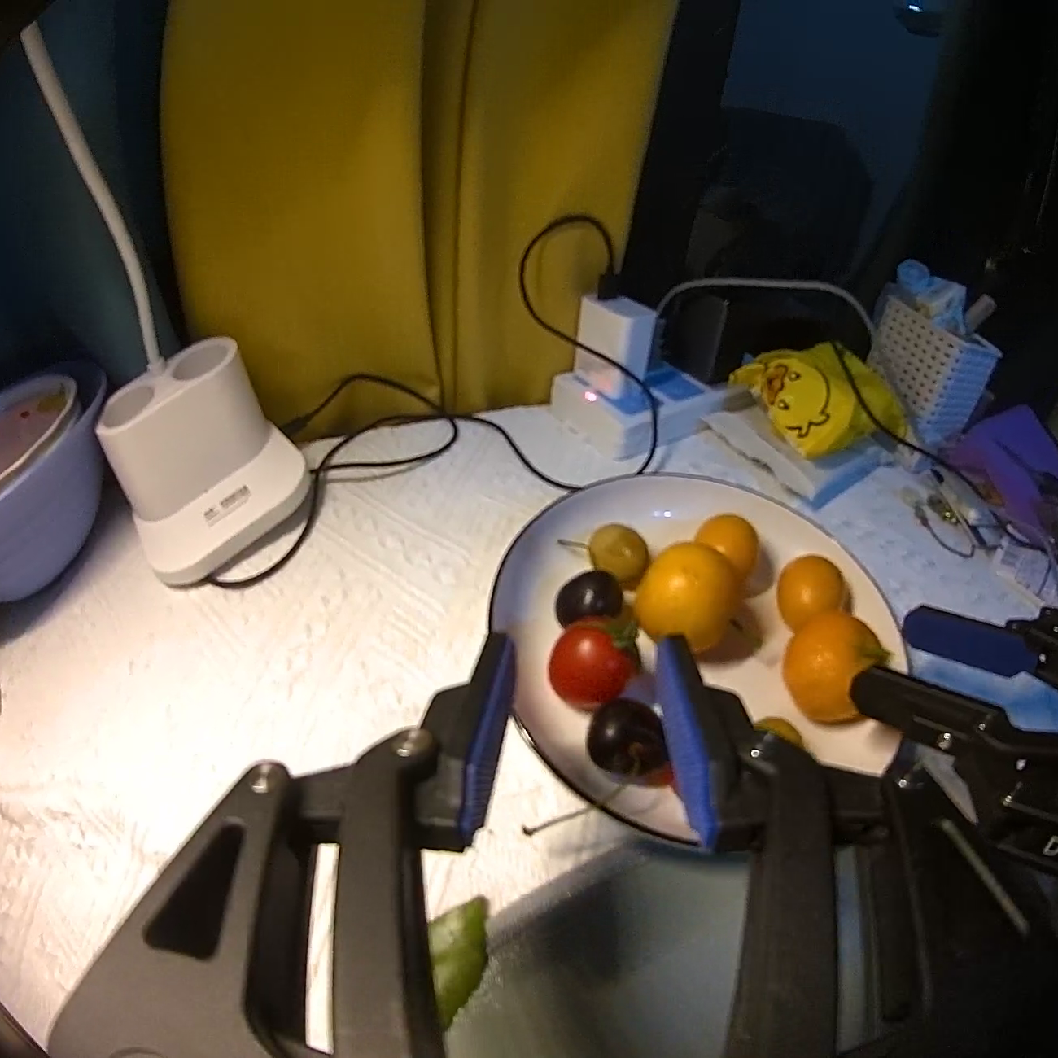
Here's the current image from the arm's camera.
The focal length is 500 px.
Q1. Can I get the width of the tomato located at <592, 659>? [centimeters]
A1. 2.9 centimeters.

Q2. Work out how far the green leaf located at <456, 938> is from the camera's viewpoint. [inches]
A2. 4.3 inches.

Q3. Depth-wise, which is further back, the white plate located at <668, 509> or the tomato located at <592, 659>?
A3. The white plate.

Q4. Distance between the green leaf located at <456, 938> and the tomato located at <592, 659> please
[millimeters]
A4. 104 millimeters.

